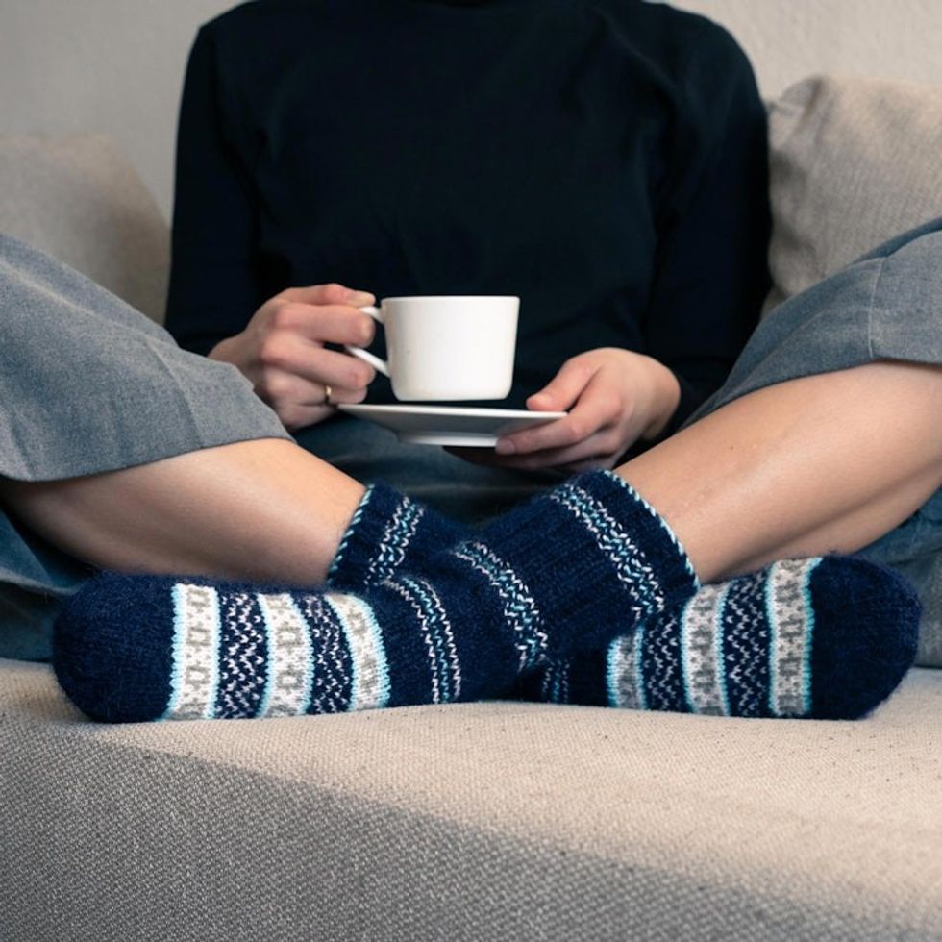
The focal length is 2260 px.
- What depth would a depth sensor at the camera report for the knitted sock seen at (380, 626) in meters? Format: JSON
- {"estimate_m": 1.22}
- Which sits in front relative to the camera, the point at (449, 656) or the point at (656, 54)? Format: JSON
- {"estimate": "point at (449, 656)"}
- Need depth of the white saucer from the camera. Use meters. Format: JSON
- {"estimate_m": 1.31}
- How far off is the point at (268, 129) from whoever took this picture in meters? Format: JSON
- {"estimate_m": 1.71}
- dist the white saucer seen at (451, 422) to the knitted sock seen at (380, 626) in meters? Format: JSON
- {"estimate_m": 0.15}
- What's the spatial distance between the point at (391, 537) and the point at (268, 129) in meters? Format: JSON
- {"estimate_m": 0.52}
